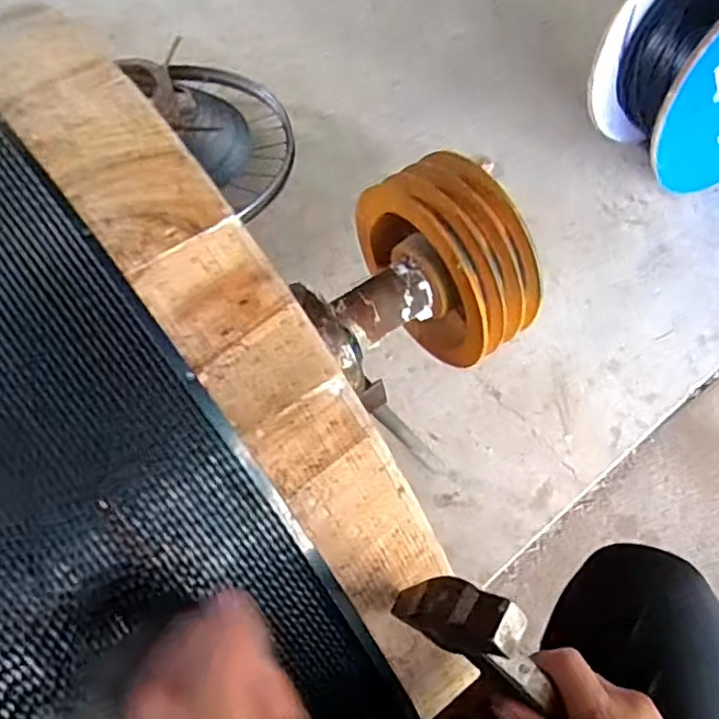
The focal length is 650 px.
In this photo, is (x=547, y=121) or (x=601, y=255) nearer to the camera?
(x=601, y=255)

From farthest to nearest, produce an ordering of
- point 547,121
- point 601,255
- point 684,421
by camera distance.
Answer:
point 547,121
point 601,255
point 684,421

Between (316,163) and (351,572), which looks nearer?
(351,572)

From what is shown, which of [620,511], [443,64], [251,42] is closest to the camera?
[620,511]

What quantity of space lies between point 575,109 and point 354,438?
1383mm

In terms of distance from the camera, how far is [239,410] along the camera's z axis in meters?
0.309

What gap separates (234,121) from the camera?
1.459m

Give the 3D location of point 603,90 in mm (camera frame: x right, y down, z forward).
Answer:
(490, -534, 1309)

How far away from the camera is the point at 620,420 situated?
1.051 meters

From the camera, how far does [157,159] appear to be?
0.334 m

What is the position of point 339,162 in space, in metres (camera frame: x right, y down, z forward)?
(-0.040, -0.429, 1.485)

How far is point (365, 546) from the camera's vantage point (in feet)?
1.088

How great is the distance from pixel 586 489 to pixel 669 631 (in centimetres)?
50.1

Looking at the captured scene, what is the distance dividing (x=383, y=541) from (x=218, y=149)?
1233 millimetres

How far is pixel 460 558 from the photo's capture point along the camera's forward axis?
93.7cm

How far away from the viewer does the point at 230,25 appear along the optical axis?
6.253ft

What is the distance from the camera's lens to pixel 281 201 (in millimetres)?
1408

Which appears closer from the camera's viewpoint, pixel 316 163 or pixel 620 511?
pixel 620 511

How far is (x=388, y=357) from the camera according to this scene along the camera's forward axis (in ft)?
3.810

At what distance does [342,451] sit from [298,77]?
163.9 centimetres

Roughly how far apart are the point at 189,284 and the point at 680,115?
1148 mm

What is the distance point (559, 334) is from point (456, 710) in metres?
0.841

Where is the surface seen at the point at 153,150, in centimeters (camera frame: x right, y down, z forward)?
(-9.9, -10.0, 33.5)
